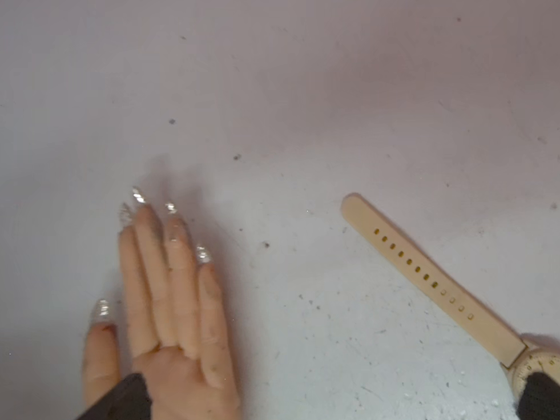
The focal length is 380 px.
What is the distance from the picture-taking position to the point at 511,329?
0.18 metres

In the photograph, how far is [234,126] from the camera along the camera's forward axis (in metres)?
0.23

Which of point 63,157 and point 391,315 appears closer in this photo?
point 391,315

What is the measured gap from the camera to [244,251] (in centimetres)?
23.2

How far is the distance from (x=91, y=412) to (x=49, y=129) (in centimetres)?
23.8

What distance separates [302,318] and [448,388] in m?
0.08

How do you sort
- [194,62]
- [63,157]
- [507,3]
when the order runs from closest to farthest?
[507,3] < [194,62] < [63,157]

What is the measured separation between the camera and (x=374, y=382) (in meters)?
0.20

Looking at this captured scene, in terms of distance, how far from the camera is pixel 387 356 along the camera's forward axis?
202 mm

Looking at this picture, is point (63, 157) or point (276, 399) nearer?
point (276, 399)

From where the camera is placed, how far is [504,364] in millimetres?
180

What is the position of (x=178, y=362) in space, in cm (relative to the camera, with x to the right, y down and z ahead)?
(-5.1, 7.4, 22.3)

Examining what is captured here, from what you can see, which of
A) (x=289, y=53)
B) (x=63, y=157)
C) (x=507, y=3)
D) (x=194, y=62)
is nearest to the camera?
(x=507, y=3)

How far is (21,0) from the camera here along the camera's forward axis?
0.955ft

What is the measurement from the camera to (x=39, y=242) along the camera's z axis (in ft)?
0.94

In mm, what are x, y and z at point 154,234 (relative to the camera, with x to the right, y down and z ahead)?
(-68, 12, 234)

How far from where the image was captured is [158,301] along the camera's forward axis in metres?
0.23

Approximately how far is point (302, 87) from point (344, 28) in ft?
0.13

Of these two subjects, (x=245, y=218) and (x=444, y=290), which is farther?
(x=245, y=218)

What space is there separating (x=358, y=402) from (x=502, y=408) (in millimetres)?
72

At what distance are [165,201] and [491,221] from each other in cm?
18.9

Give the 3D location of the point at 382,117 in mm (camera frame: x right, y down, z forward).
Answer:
(56, -47, 199)

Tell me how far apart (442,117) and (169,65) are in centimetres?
16.8
